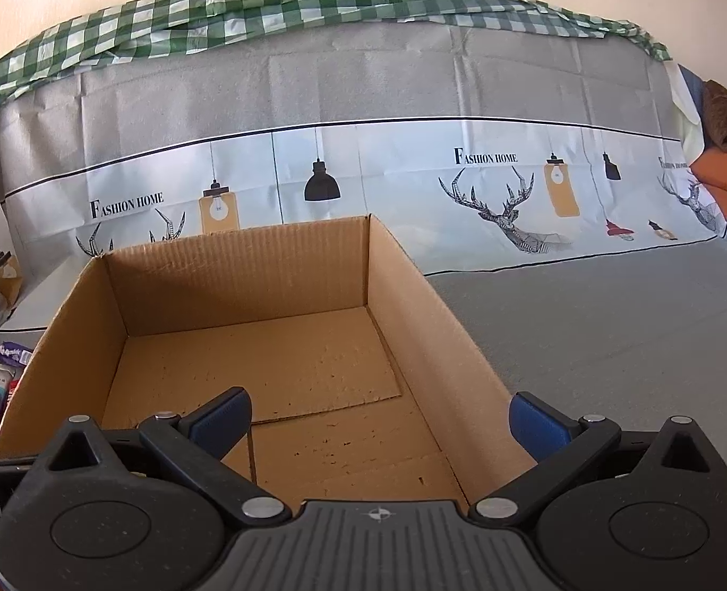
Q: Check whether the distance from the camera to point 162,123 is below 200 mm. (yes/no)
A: no
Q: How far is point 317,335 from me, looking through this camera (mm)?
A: 387
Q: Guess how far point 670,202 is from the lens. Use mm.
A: 734
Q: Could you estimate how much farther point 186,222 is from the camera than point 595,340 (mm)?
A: 179
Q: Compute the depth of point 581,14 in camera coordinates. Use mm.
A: 644
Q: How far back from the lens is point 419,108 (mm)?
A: 618
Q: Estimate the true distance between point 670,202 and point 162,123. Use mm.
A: 1084
